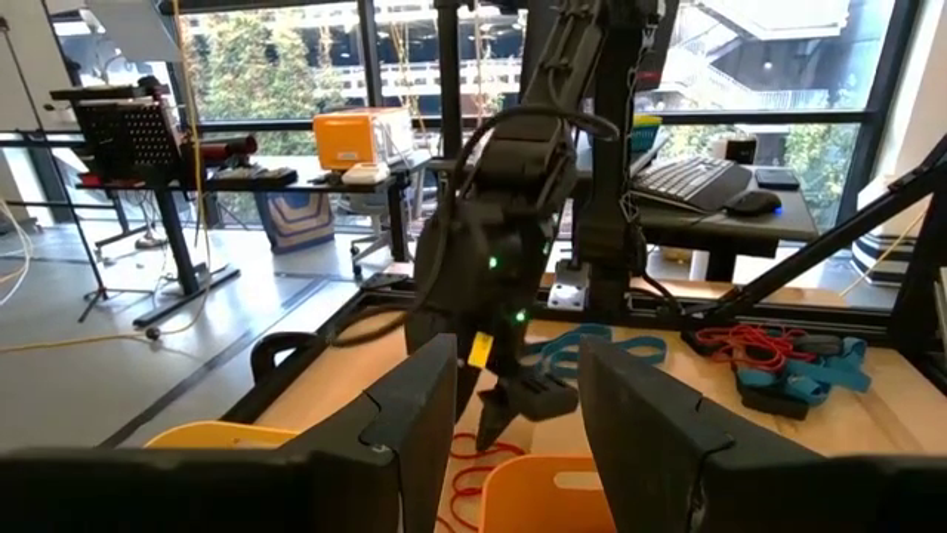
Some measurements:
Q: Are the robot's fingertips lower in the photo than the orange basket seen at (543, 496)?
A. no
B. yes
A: A
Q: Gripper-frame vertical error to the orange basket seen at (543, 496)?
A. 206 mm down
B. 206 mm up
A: A
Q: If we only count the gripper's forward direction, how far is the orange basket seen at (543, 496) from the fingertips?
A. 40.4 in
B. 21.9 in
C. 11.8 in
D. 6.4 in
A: D
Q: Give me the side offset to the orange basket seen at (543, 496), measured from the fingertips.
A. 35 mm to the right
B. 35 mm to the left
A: A
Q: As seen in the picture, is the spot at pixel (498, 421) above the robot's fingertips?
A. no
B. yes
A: A
